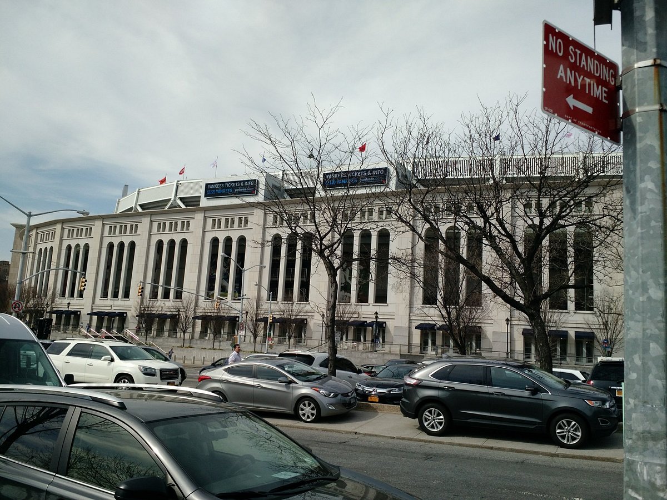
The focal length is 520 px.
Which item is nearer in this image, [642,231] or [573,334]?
[642,231]

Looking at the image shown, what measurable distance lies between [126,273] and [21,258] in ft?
117

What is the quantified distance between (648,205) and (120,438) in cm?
368

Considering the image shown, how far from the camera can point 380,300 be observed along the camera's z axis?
54.4 meters

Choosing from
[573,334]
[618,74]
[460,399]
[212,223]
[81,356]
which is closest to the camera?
[618,74]

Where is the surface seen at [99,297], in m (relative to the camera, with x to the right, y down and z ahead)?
(-31.42, 6.37, 69.19)

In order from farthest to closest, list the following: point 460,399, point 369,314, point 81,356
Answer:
1. point 369,314
2. point 81,356
3. point 460,399

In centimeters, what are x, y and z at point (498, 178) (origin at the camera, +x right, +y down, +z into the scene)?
(567, -245, 1769)

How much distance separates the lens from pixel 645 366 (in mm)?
3057

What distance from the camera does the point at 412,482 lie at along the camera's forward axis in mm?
7668

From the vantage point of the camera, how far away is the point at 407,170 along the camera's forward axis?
749 inches

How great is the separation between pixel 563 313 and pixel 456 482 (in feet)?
135

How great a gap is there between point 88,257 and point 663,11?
254 ft

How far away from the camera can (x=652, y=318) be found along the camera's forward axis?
3076 mm

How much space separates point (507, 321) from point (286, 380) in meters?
36.2

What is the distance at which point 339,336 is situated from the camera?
171 feet

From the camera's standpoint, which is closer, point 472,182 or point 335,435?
point 335,435

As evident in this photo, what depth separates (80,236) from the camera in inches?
2908

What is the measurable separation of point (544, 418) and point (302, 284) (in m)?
47.9

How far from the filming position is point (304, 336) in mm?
54625

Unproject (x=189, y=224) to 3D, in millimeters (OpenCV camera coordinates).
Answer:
(-18327, -3226, 65812)

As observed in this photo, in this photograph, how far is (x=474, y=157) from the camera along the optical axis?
17.7m
